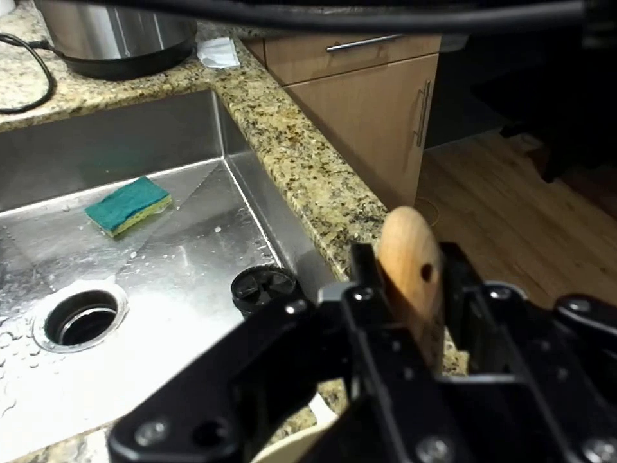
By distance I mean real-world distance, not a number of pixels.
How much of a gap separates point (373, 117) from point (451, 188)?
2.571 ft

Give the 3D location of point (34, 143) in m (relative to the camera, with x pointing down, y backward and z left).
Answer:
(-0.132, -0.716, 0.408)

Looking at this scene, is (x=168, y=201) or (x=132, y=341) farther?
(x=168, y=201)

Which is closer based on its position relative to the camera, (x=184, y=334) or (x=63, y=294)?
(x=184, y=334)

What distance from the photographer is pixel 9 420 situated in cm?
52.9

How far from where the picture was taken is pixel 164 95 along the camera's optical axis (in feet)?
2.454

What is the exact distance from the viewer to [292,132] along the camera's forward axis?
0.640 m

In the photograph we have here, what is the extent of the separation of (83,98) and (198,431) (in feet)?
2.473

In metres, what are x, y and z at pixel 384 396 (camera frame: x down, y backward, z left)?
(0.029, -0.081, -0.013)

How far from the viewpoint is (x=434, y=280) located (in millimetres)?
150

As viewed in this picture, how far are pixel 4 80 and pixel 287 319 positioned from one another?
85.1 centimetres

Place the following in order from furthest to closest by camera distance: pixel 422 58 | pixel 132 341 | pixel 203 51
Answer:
1. pixel 422 58
2. pixel 203 51
3. pixel 132 341

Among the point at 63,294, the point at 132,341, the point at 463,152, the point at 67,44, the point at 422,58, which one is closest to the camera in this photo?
the point at 132,341

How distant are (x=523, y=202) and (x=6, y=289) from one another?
172.2cm

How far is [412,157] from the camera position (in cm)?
141.6

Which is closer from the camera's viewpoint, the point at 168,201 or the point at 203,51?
the point at 168,201

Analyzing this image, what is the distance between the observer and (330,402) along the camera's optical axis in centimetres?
37.6

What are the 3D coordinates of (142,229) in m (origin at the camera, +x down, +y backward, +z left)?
(-0.003, -0.740, 0.257)

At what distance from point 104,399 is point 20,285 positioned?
243 mm

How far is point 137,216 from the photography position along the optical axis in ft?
2.426

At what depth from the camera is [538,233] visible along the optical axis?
1.696 m

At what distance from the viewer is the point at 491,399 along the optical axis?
3.55 inches

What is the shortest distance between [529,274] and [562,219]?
1.102 ft
